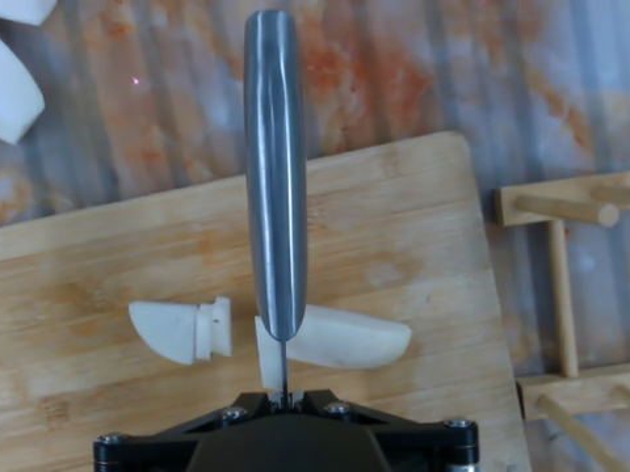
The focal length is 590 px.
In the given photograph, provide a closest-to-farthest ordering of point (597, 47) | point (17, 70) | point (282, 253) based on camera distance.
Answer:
point (282, 253), point (17, 70), point (597, 47)

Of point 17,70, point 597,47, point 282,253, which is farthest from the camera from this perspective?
point 597,47

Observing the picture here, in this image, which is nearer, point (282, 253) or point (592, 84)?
point (282, 253)

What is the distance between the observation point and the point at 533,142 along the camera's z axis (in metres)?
0.348

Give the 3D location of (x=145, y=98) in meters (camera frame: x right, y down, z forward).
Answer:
(-0.099, -0.079, 0.342)

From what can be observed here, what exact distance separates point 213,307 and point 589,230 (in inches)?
8.72

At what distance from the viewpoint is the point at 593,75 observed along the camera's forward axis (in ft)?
1.134

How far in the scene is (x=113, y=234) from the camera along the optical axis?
331 mm

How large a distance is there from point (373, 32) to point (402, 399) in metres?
0.211

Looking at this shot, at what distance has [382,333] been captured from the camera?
325 mm

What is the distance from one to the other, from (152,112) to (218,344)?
0.457 feet

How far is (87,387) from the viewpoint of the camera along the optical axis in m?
0.337

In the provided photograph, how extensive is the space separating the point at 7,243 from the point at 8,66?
98 millimetres

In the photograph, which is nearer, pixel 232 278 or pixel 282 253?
pixel 282 253

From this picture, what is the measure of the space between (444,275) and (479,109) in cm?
9.8

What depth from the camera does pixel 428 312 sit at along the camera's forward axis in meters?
0.338

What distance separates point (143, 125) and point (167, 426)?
17.6 centimetres

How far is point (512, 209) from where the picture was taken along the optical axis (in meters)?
0.336

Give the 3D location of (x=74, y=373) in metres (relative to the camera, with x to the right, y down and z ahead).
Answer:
(-0.139, 0.079, 0.337)

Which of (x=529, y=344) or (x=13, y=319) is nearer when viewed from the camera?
(x=13, y=319)

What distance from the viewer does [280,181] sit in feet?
0.516

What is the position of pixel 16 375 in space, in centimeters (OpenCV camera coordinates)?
(-17.3, 8.1, 33.6)

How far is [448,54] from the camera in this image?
343mm
